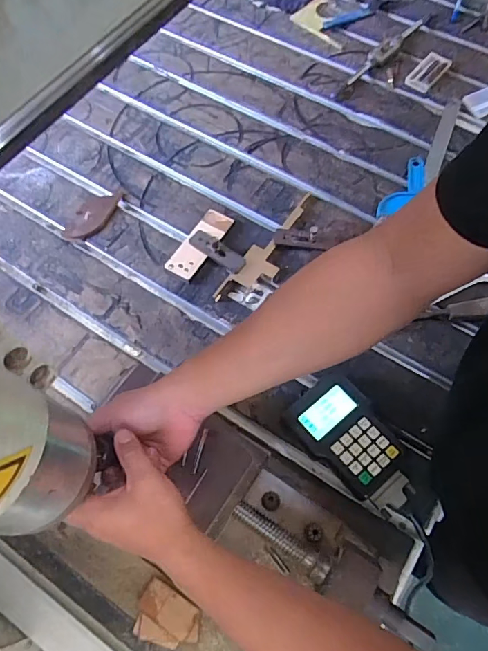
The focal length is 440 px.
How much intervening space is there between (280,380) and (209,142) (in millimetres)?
560

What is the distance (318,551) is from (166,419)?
0.217 metres

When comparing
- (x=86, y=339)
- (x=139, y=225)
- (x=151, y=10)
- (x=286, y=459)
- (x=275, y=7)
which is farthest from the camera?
(x=275, y=7)

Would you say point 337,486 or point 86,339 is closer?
point 337,486

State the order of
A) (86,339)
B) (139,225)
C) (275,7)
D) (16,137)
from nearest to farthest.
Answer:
(16,137) → (86,339) → (139,225) → (275,7)

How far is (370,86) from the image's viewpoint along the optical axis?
862 mm

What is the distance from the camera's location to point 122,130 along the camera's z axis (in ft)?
2.779

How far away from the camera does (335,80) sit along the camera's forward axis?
2.868 ft

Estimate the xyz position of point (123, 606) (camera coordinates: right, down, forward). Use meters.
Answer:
(-0.140, 0.328, 0.499)

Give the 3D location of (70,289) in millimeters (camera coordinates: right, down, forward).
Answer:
(-269, -54, 702)

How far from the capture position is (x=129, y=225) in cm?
75.2

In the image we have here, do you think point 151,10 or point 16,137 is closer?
point 16,137

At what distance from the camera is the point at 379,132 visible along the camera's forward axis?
2.687ft

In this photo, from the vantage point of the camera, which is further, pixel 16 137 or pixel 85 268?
pixel 85 268

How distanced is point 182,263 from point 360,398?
0.338 metres

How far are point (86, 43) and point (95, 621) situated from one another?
60.1 cm

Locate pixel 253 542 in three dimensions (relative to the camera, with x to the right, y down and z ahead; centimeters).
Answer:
(1.0, 23.9, 46.9)

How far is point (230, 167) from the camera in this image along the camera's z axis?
0.798 meters

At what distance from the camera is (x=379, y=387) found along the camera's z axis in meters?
0.608

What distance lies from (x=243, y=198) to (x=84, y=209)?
0.873 feet

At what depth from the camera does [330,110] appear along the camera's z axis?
0.847 m

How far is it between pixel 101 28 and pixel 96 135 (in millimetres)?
452

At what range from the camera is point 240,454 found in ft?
1.605
